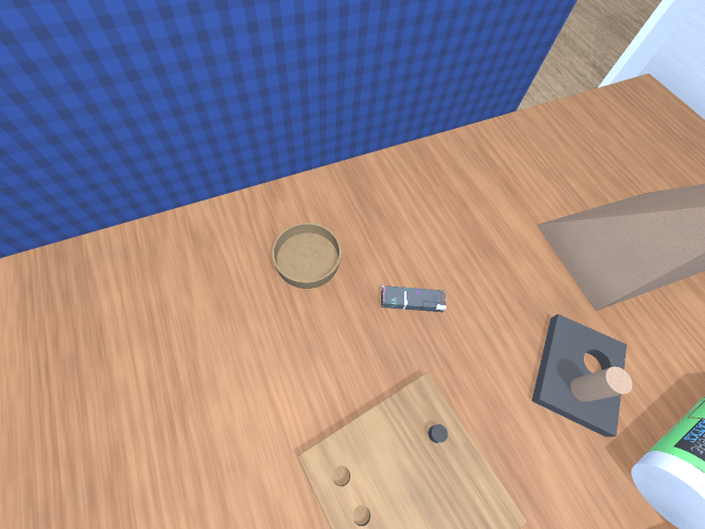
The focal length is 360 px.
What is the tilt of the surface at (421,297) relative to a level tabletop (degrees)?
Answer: Roughly 0°
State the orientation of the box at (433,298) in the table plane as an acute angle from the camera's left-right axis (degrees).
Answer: Roughly 3°
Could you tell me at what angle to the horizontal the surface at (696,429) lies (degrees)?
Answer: Roughly 65°
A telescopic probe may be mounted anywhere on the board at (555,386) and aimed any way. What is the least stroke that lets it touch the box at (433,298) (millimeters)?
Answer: Roughly 95 mm
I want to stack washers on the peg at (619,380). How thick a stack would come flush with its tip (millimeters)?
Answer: Roughly 44 mm
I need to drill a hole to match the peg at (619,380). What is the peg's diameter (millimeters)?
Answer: Roughly 19 mm
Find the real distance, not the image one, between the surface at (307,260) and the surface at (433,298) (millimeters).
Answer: Roughly 125 mm
